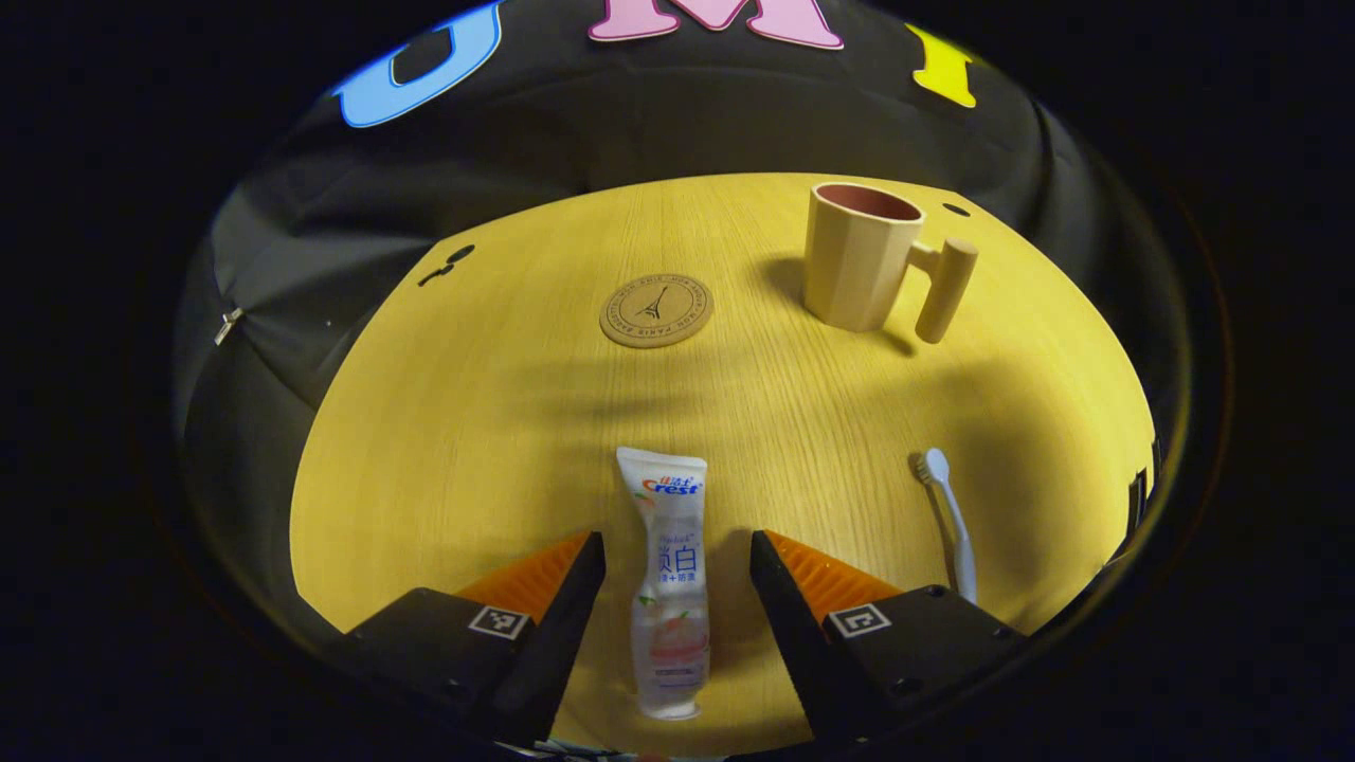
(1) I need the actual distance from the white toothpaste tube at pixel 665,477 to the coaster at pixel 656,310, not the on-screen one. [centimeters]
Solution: About 15 centimeters, straight-line.
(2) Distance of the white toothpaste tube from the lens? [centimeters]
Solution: Close to 16 centimeters.
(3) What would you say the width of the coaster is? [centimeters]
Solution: The coaster: about 9 centimeters.
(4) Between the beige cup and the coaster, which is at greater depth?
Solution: The coaster is more distant.
